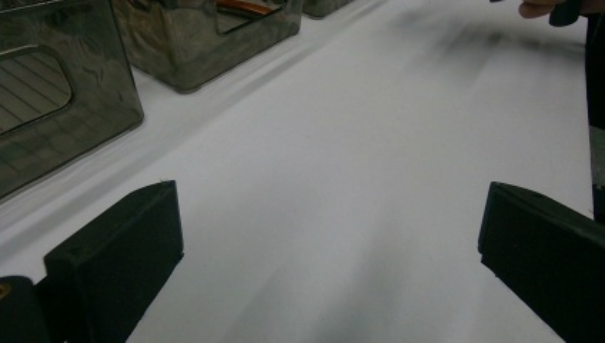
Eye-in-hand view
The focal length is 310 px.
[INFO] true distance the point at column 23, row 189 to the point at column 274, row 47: 0.208 m
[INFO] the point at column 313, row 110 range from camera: 0.224 m
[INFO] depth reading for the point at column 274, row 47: 0.279 m
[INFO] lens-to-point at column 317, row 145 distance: 0.201 m
